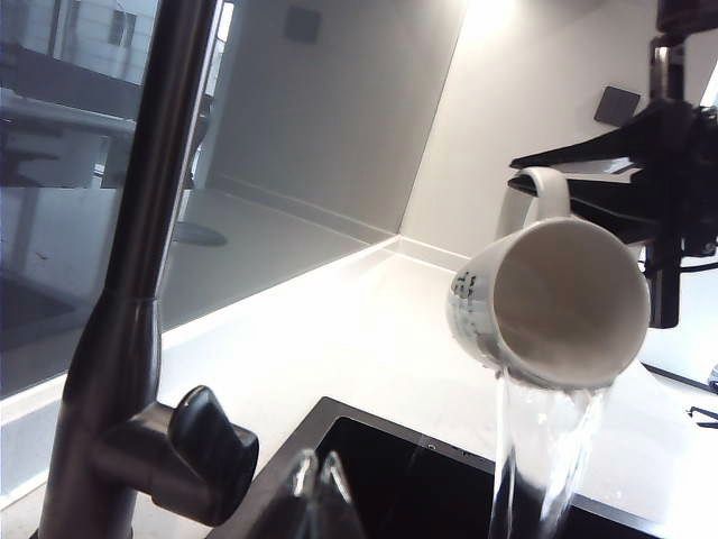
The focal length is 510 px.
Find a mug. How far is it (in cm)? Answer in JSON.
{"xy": [550, 305], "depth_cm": 30.2}
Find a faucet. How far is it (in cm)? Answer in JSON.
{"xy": [123, 444], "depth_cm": 22.9}
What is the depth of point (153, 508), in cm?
31.1
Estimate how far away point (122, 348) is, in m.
0.230
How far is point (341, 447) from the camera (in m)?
0.460
